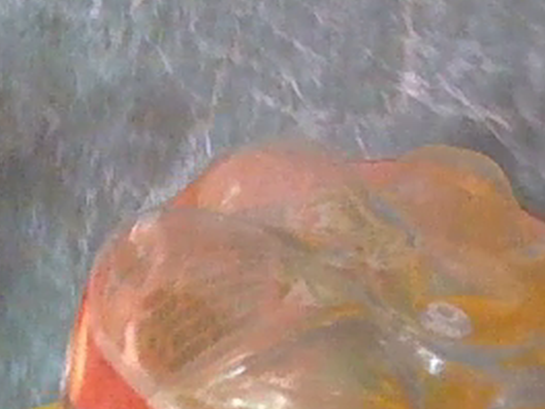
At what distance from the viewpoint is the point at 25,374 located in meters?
0.194

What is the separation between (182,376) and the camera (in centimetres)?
6.4

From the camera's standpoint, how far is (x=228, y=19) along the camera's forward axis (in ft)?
0.451

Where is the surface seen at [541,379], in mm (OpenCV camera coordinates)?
(21, 14, 63)

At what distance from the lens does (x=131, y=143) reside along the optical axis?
15.8cm

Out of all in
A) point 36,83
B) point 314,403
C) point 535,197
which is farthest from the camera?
point 36,83

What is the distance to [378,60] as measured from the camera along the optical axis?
4.74 inches

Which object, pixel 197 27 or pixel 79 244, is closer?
pixel 197 27

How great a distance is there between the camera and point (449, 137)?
0.379ft

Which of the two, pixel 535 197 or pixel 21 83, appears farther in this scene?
pixel 21 83

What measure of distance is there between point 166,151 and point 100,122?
1.8 centimetres

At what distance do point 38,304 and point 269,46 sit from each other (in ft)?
0.282

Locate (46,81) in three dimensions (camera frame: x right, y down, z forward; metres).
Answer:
(-0.045, -0.025, 0.171)

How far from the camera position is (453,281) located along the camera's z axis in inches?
2.78

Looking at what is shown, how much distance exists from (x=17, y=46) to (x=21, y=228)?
3.9 cm

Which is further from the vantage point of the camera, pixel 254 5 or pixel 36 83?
pixel 36 83

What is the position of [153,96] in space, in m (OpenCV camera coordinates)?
(-0.021, -0.020, 0.152)

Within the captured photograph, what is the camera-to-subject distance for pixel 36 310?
0.614ft

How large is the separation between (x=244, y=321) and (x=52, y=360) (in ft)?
0.426

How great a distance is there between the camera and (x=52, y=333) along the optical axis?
18.5cm

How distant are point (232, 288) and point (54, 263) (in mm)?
118

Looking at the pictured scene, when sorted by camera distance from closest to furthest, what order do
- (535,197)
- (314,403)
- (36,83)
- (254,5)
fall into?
1. (314,403)
2. (535,197)
3. (254,5)
4. (36,83)
